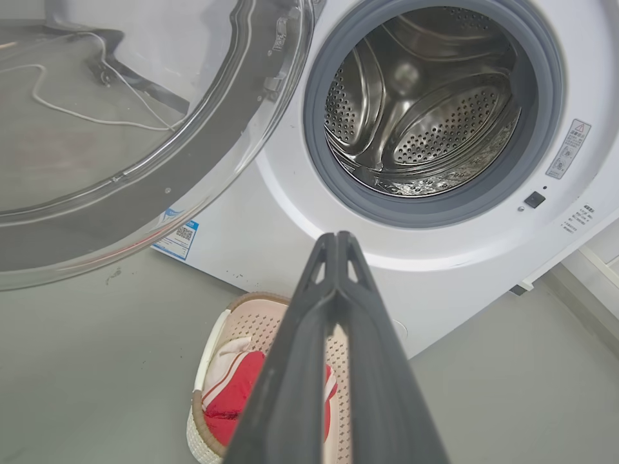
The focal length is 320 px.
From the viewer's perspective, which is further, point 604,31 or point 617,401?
point 617,401

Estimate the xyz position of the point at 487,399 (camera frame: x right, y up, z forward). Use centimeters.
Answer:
(46.1, -43.8, 78.3)

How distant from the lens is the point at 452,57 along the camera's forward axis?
0.662 metres

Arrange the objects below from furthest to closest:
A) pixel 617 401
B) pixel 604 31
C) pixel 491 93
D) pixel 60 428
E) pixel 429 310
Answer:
pixel 617 401 > pixel 491 93 > pixel 429 310 > pixel 60 428 > pixel 604 31

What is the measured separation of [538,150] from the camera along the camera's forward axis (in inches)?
15.77

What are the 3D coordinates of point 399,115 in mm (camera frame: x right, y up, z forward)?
(226, 294, 776)

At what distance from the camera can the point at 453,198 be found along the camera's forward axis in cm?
49.7

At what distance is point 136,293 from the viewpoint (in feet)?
1.965

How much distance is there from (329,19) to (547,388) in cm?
117.2

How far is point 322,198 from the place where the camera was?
51.9 cm

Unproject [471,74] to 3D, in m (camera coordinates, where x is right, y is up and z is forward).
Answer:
(0.367, 0.361, 0.676)

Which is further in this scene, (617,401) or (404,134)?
(617,401)

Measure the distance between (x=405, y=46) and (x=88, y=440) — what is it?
883 millimetres

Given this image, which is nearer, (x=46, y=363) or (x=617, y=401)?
(x=46, y=363)

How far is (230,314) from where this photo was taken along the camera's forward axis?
0.479m

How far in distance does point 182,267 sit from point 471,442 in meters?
0.736

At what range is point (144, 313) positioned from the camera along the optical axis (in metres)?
0.580

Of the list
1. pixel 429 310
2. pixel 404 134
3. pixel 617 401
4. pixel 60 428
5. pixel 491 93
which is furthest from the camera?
pixel 617 401

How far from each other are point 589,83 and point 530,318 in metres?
1.119

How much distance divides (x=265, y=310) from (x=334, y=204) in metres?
0.211

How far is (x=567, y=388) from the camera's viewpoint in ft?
3.147

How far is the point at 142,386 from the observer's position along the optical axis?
0.503 meters

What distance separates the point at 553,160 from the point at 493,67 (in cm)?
36.2
